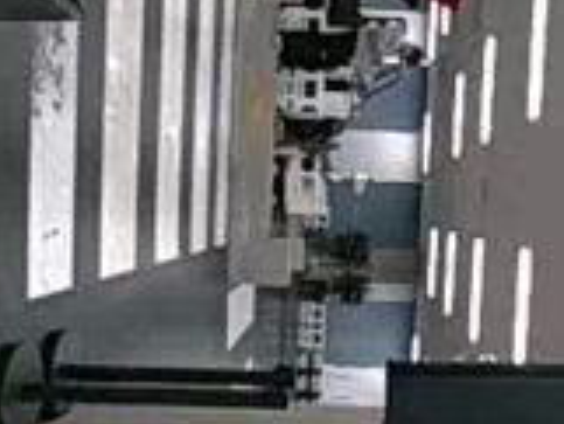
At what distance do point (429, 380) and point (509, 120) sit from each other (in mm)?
5854

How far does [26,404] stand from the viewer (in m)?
2.498

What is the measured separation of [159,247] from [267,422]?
1.834 meters

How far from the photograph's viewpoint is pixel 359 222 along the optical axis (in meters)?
12.464

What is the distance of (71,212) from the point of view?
2.969 m

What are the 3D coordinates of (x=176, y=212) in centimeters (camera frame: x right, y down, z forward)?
(-60.8, 0.6, 462.0)

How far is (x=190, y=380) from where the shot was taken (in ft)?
8.955

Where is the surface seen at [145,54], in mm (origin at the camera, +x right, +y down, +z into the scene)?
(-653, -766, 3870)

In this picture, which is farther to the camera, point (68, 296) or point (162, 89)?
point (162, 89)

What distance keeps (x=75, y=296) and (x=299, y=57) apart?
641.8cm

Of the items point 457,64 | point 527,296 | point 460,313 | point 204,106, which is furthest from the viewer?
point 457,64

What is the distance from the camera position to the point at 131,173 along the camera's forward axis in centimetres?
369.9

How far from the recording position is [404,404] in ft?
5.564

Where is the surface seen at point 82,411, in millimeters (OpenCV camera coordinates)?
(-683, 695, 2677)

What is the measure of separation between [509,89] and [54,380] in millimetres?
5663

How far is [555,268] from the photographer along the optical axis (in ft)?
17.775

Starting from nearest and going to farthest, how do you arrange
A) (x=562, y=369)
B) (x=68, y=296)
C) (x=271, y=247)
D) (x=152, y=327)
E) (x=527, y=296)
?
(x=562, y=369) → (x=68, y=296) → (x=152, y=327) → (x=527, y=296) → (x=271, y=247)

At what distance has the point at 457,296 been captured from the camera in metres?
9.399

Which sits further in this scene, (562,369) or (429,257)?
(429,257)

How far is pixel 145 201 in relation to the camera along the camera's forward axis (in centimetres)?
393.5

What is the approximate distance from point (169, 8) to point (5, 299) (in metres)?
2.350

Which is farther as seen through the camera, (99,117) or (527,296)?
(527,296)

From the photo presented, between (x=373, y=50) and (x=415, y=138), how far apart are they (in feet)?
8.215
